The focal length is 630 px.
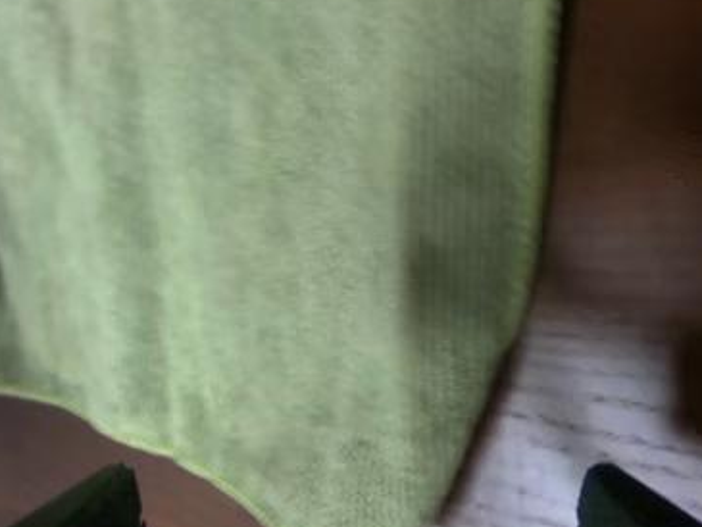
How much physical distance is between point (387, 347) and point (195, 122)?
3.29 inches

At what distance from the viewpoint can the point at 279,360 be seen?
0.161 m

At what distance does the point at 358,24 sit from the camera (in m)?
0.131

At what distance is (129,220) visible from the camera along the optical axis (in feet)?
0.646

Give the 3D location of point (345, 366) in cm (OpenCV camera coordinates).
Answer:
(-0.1, 2.4, 14.4)

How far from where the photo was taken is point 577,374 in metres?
0.112

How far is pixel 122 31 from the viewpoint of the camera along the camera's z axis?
0.611 feet

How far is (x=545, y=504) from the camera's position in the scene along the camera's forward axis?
11.9 centimetres

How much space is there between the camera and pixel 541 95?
10.9 centimetres

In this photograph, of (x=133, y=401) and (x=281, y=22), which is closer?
(x=281, y=22)

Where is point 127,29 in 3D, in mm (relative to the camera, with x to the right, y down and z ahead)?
(-65, -68, 184)

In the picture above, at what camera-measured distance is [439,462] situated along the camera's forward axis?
0.130m

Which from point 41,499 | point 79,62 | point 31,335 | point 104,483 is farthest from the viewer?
point 41,499

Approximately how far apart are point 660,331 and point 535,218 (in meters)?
0.028

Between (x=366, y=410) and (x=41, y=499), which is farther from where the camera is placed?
(x=41, y=499)

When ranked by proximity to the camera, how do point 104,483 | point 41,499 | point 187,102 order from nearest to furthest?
point 104,483 < point 187,102 < point 41,499

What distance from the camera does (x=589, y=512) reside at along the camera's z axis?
90mm

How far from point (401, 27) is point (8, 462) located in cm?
28.2

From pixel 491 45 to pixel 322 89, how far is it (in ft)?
0.135

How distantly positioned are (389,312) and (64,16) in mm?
155

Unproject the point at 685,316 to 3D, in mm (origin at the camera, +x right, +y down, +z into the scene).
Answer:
(54, 9, 99)

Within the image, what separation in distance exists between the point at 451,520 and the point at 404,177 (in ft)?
0.244

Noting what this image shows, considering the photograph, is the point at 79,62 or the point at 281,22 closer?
the point at 281,22
